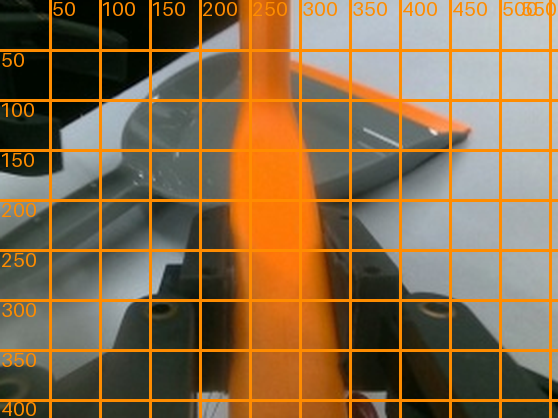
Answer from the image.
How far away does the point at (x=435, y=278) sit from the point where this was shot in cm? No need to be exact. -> 18 cm.
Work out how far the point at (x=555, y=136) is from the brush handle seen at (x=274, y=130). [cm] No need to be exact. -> 17 cm.
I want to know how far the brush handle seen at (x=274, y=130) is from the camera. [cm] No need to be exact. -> 10 cm.
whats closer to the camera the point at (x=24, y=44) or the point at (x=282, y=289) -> The point at (x=282, y=289).
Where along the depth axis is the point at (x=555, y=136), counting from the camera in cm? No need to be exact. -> 21 cm.
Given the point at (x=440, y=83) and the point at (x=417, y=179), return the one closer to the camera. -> The point at (x=417, y=179).
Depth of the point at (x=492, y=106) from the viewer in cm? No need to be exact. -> 24 cm.
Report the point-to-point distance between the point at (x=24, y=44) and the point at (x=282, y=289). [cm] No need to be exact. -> 20 cm.
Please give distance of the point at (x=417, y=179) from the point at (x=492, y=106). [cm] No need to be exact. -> 6 cm.
